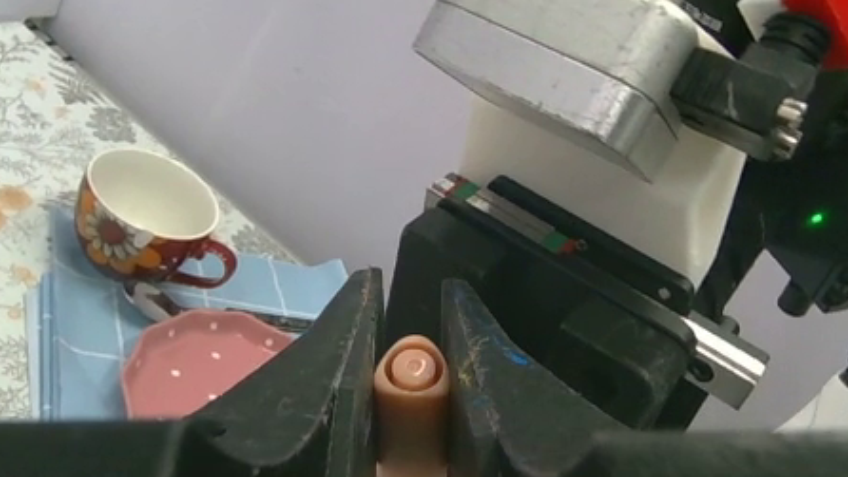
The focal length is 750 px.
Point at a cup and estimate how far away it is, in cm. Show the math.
Pixel: (116, 217)
Endpoints: (74, 209), (216, 223)
Size in pixels = √((216 - 74)² + (223 - 209)²) = 143 px
Physical size ≈ 11.0 cm
Distance = focal length · physical size / size in pixels = 750 · 11.0 / 143 = 57.7 cm
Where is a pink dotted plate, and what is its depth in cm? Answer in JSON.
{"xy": [196, 354], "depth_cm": 59.0}
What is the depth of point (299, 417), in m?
0.08
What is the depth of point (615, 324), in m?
0.14
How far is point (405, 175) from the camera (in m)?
0.78
